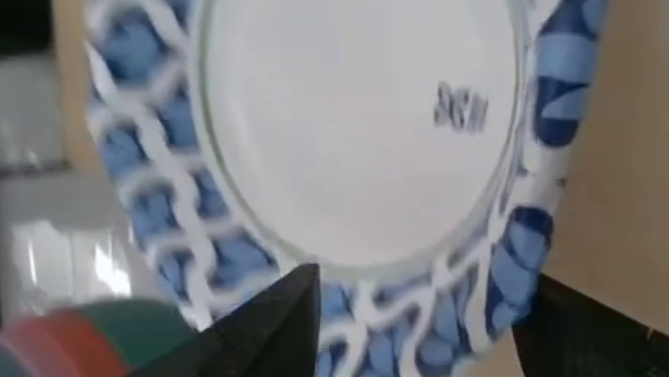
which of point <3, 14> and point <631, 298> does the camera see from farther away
The farther one is point <3, 14>.
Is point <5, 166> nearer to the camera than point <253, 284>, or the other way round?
I'd say point <253, 284>.
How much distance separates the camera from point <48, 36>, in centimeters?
Depth: 37.0 centimeters.
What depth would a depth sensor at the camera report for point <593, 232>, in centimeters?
I'd estimate 12.1 centimeters.
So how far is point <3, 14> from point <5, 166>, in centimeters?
I get 18.6 centimeters.
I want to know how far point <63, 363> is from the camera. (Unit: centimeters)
Around 23.1 centimeters.
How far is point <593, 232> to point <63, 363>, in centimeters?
Looks like 22.9 centimeters.
